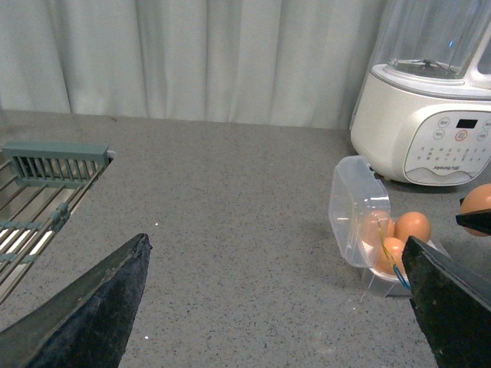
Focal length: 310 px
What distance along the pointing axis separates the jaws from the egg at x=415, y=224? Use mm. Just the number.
219
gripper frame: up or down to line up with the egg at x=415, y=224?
down
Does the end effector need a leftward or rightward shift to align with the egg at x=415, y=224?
right
